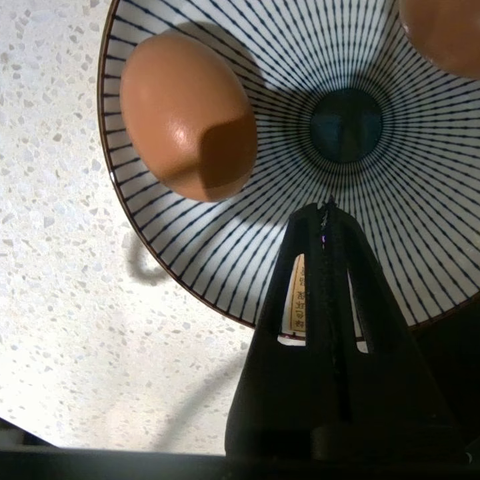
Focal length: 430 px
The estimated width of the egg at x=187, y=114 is 4.1 centimeters.
